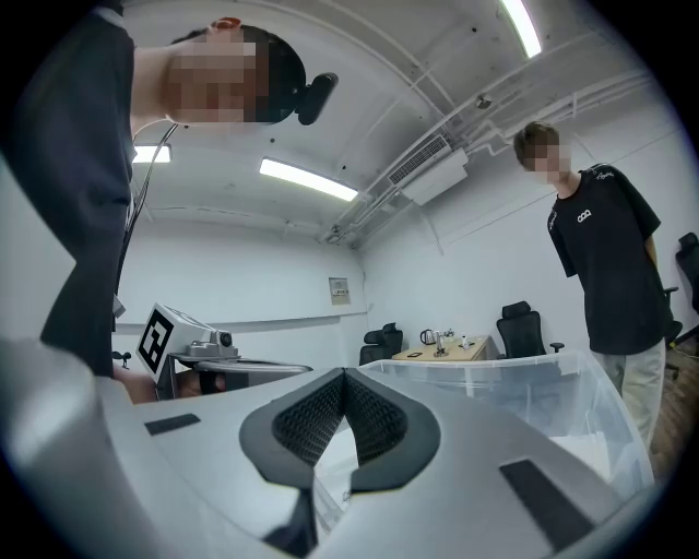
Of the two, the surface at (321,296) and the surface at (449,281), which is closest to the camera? surface at (449,281)
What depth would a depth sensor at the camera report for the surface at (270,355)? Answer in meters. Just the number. 2.21
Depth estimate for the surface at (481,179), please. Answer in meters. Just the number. 1.85
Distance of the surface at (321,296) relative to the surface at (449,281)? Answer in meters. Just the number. 2.18
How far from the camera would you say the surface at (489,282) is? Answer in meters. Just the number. 1.84
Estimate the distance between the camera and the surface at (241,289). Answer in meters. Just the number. 2.21
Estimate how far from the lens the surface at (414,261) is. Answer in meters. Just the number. 2.79
